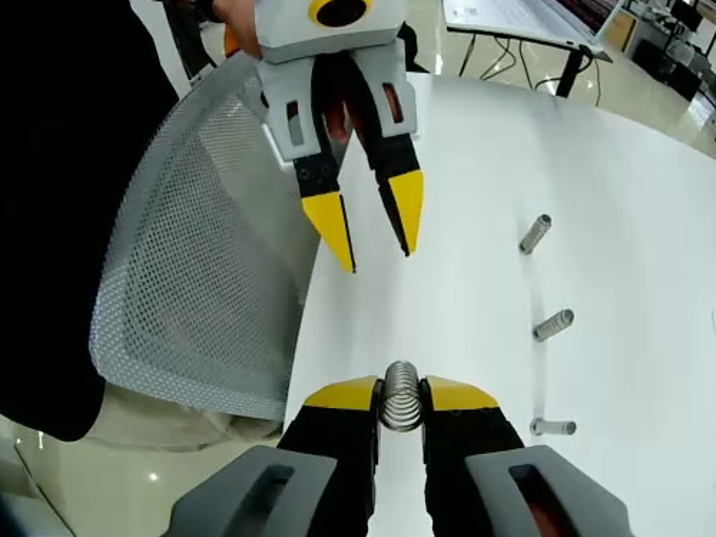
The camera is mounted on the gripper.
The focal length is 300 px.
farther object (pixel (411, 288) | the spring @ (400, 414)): Pixel (411, 288)
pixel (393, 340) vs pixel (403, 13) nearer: Pixel (403, 13)
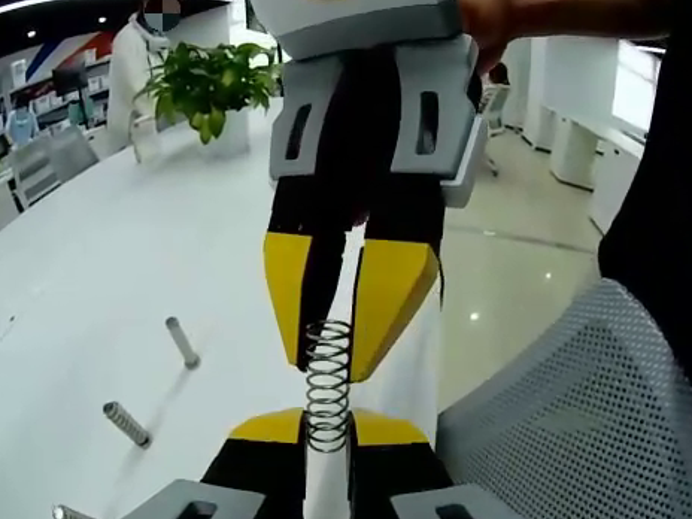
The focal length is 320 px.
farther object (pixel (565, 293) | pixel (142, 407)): Pixel (565, 293)
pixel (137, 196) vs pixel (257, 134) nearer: Pixel (137, 196)
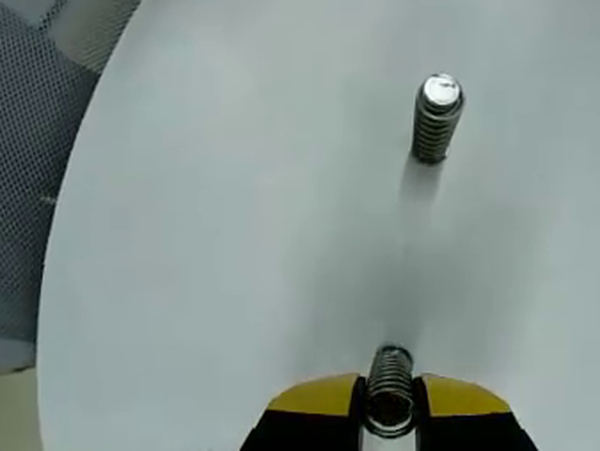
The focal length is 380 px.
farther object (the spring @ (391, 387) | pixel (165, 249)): Pixel (165, 249)
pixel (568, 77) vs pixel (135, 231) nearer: Pixel (568, 77)
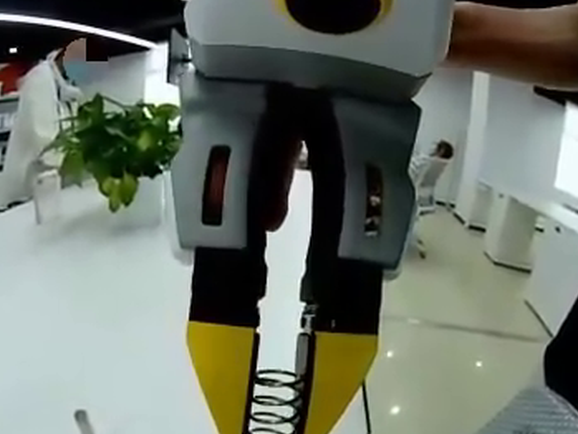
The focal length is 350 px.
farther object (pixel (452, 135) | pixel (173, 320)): Pixel (452, 135)
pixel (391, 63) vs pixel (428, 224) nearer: Pixel (391, 63)
